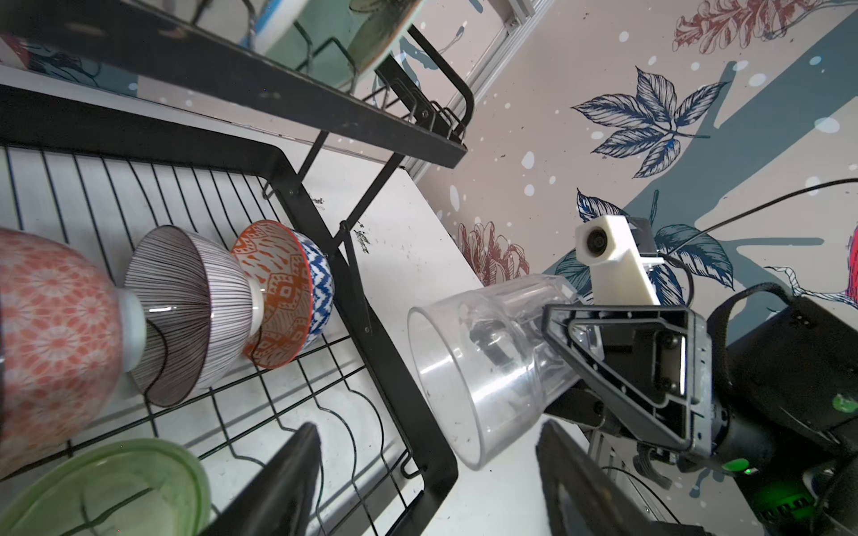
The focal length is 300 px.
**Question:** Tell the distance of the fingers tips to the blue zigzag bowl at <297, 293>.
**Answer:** 18.8 centimeters

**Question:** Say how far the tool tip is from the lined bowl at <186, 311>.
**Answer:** 23.5 centimeters

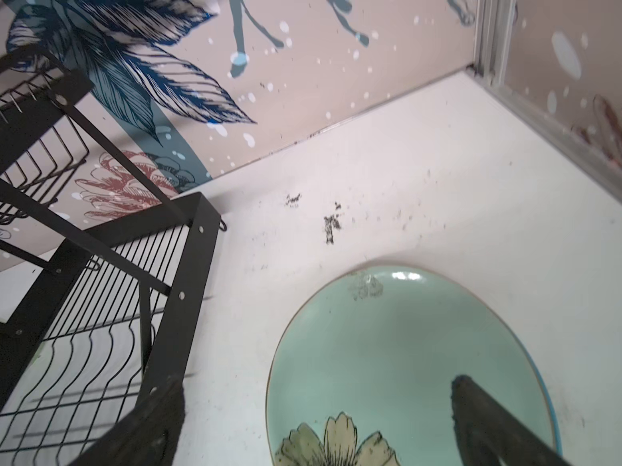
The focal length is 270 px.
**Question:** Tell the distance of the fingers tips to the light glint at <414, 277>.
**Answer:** 19.8 centimeters

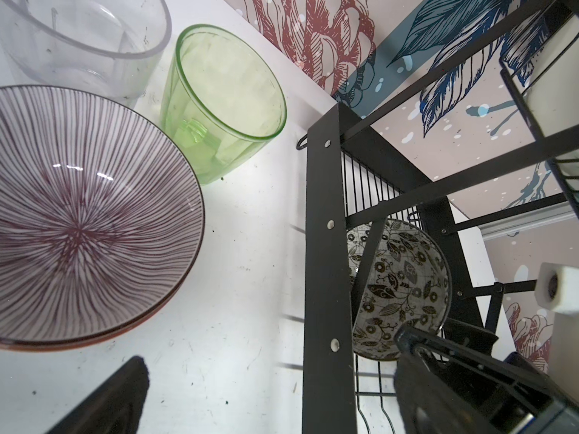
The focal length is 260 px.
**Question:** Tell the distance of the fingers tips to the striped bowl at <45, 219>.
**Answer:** 13.8 centimeters

